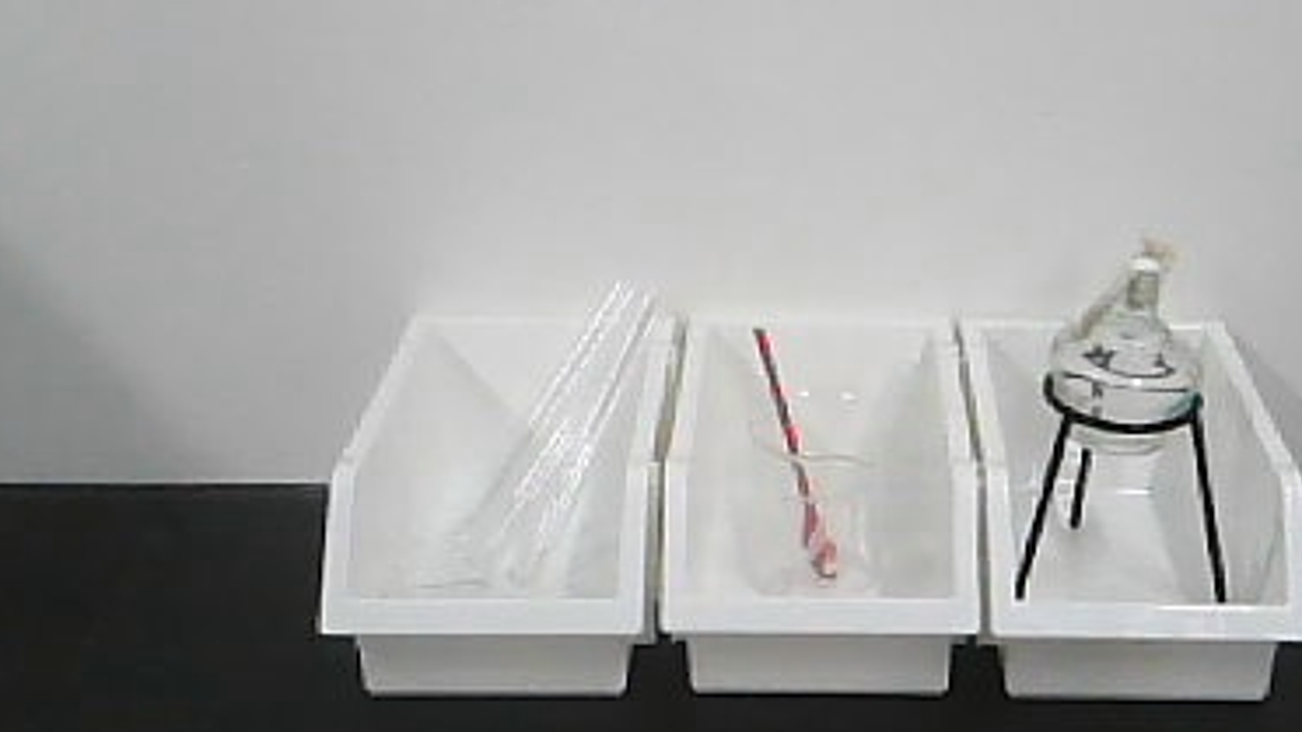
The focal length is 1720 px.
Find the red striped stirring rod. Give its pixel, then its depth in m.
(824, 551), 0.959 m
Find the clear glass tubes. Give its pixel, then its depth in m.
(568, 446), 0.996 m
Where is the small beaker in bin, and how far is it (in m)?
(782, 558), 0.967 m
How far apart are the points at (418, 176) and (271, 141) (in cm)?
8.4
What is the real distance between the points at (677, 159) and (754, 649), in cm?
28.9
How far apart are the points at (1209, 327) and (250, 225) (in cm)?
55.6
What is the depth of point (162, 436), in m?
1.048
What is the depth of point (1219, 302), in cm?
99.9
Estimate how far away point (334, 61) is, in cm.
94.4
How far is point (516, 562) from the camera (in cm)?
96.0
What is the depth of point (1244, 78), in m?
0.947
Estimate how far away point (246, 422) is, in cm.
104.0
